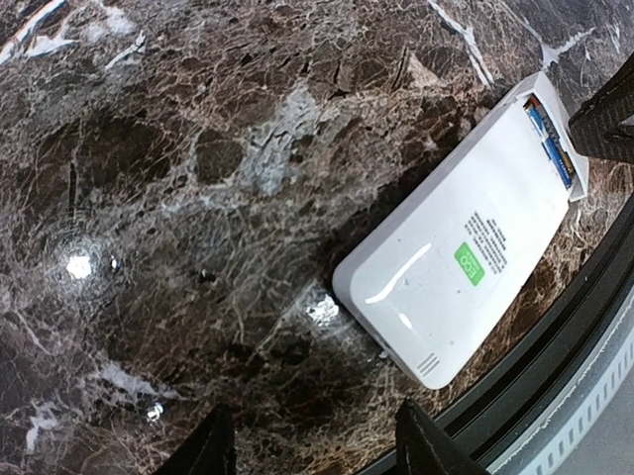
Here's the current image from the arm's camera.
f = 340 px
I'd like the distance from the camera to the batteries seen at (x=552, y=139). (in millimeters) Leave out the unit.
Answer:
117
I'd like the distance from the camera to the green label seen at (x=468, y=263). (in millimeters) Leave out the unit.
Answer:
102
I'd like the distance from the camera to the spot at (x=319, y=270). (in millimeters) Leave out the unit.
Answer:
109
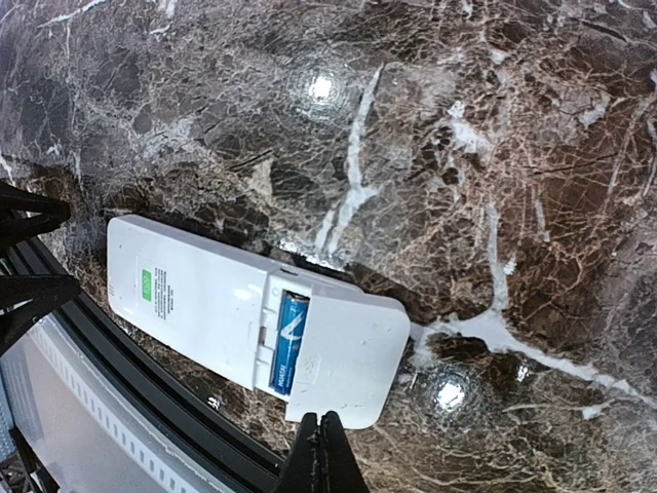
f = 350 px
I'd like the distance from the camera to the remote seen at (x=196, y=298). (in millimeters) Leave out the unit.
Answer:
139
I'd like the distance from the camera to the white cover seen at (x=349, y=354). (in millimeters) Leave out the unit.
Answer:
114
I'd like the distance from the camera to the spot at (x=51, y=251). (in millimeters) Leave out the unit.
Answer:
230
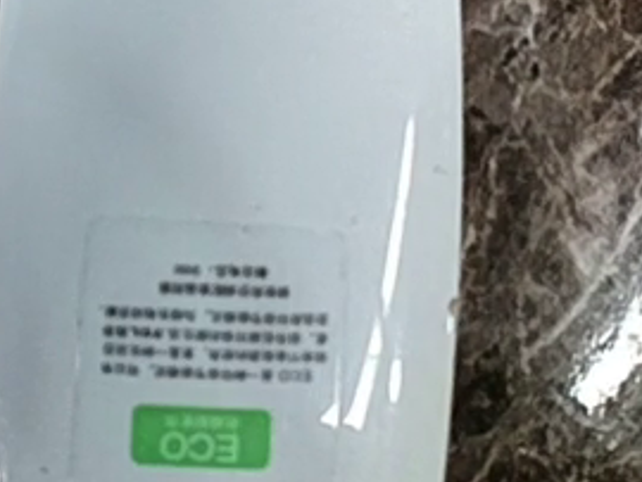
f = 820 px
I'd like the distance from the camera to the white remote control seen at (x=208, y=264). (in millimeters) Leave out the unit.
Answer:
82
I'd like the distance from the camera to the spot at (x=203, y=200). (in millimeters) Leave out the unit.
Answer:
82
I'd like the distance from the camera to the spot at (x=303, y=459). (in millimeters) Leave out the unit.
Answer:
83
